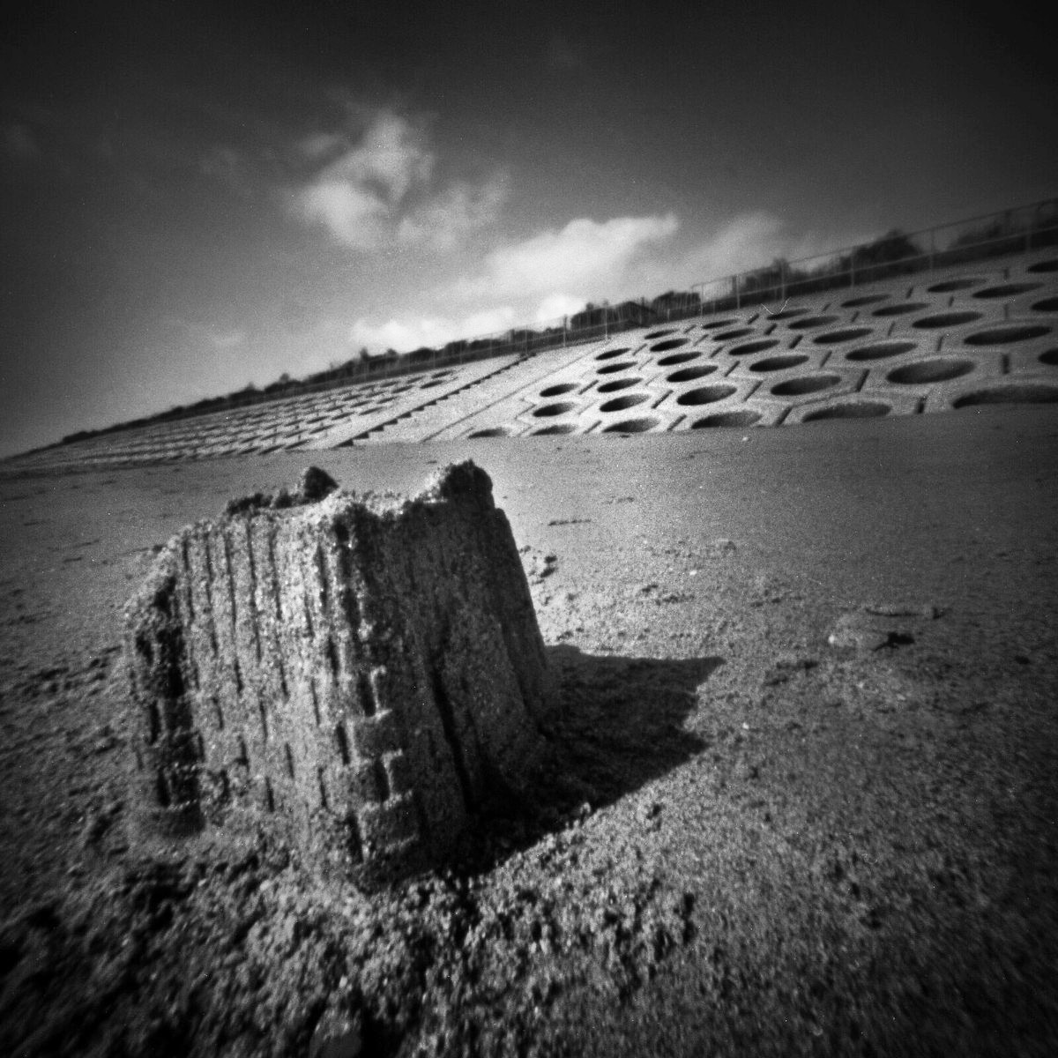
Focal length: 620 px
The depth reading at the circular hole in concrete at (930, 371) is 3.42 meters.
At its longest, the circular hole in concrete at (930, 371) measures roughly 0.48 meters.
